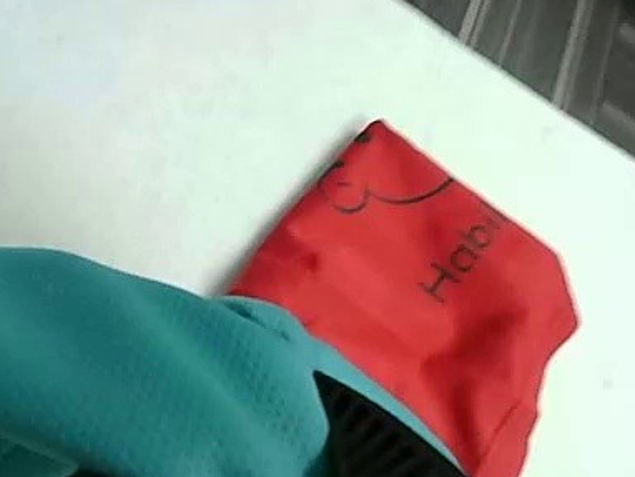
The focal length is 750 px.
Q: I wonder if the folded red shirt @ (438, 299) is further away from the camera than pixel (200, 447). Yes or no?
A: Yes.
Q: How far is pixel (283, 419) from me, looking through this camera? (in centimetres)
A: 11.4
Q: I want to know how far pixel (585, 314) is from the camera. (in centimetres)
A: 42.9
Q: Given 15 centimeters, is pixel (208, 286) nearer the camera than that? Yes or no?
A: No.
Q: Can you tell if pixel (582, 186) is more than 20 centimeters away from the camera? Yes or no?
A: Yes.
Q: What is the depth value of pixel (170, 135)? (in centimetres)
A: 36.5
